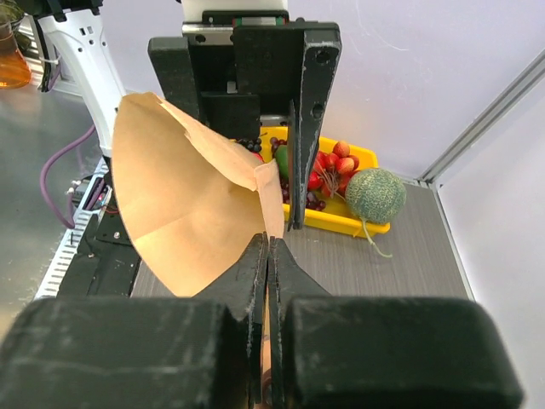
[request] Identify the one closer to the camera: the yellow plastic fruit tray or the paper.
[reply] the paper
[request] open gripper how much for the green netted ball?
[reply] 11.3 centimetres
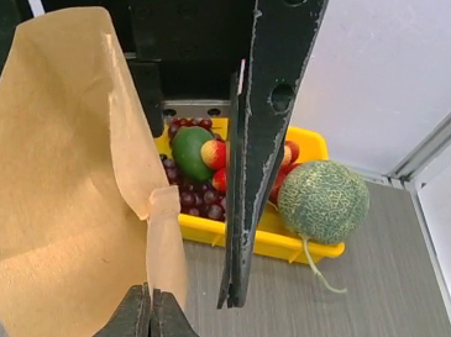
[request] Identify the one closer to the camera: the paper @ (x=75, y=205) or the yellow plastic fruit tray.
[reply] the paper
